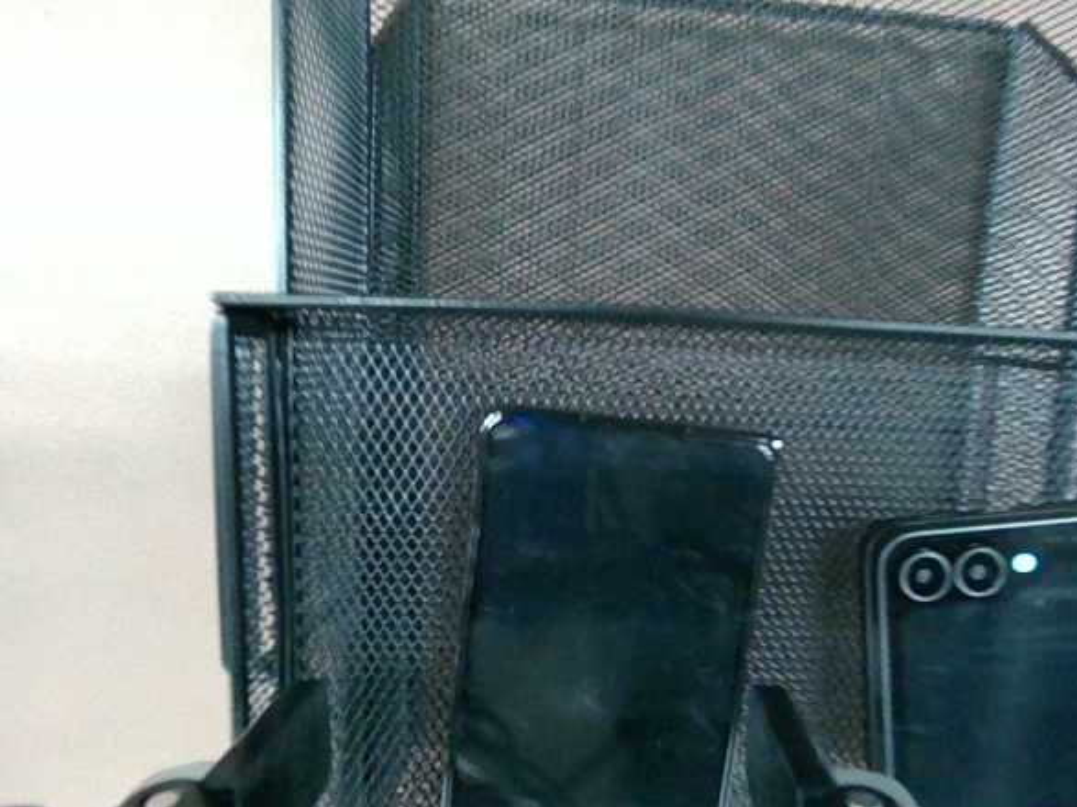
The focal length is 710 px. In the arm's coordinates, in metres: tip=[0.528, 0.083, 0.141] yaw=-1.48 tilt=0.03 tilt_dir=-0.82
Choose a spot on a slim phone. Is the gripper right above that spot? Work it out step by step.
Slim phone: at (617, 641)
Where the gripper would land: (546, 677)
Error right in the image ≈ 0.018 m
Error up in the image ≈ 0.009 m
Image right, in the arm's axes = (cos(yaw), sin(yaw)) = (cos(-1.48), sin(-1.48)) = (0.091, -0.996)
Image up, in the arm's axes = (-sin(yaw), cos(yaw)) = (0.996, 0.091)
Move = error right × image right + error up × image up = 0.018 × (0.091, -0.996) + 0.009 × (0.996, 0.091) = (0.011, -0.017) m
New position = tip + move = (0.528, 0.083) + (0.011, -0.017) = (0.539, 0.066) m
Length of the move = √(0.011² + (-0.017)²) = 0.02025 m
Lined up (within 0.02 m)? 0.02025 ≥ 0.02, so no
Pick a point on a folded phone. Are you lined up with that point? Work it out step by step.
Folded phone: at (1026, 641)
Where the gripper would land: (546, 677)
Error right in the image ≈ 0.117 m
Error up in the image ≈ 0.008 m
Image right, in the arm's axes = (cos(yaw), sin(yaw)) = (cos(-1.48), sin(-1.48)) = (0.091, -0.996)
Image up, in the arm's axes = (-sin(yaw), cos(yaw)) = (0.996, 0.091)
Move = error right × image right + error up × image up = 0.117 × (0.091, -0.996) + 0.008 × (0.996, 0.091) = (0.019, -0.116) m
New position = tip + move = (0.528, 0.083) + (0.019, -0.116) = (0.547, -0.033) m
Length of the move = √(0.019² + (-0.116)²) = 0.118 m
Lined up (within 0.02 m)? 0.118 ≥ 0.02, so no
